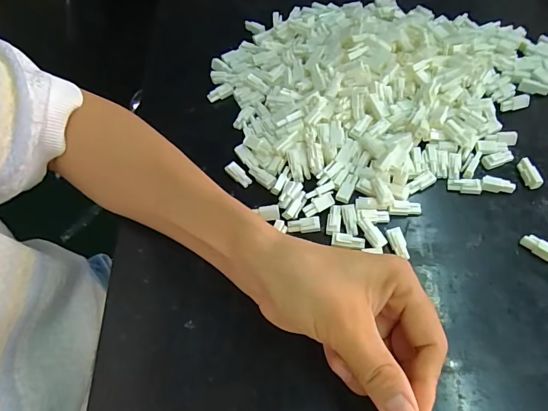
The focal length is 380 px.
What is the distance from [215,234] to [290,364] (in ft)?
0.318

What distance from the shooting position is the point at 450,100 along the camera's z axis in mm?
327

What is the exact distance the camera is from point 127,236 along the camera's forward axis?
0.310 metres

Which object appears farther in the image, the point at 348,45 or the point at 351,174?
the point at 348,45

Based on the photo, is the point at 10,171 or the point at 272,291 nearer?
the point at 272,291

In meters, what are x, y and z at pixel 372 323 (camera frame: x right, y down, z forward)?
(0.050, 0.059, 0.188)

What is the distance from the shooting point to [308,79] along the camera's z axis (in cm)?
35.8

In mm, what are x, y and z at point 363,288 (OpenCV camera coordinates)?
(47, 43, 193)

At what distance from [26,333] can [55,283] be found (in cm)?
4.0

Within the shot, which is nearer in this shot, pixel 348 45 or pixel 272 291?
pixel 272 291

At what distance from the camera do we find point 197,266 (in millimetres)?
298

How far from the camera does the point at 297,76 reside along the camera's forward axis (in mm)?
366

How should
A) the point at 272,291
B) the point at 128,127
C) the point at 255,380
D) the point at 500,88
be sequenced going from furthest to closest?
1. the point at 500,88
2. the point at 128,127
3. the point at 255,380
4. the point at 272,291

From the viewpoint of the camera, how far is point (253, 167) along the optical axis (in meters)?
0.324

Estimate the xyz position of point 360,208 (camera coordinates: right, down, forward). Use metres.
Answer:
(0.068, 0.002, 0.292)

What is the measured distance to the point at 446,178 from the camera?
0.992 ft

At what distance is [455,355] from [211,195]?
0.190 metres

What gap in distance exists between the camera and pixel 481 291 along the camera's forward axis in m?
0.255

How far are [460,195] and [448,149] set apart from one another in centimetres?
4.1

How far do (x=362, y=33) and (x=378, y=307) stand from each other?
0.272 m

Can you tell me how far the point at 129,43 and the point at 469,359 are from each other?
1.295 m

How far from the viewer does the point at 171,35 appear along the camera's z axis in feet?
3.681

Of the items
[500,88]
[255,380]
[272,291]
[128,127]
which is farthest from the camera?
[500,88]
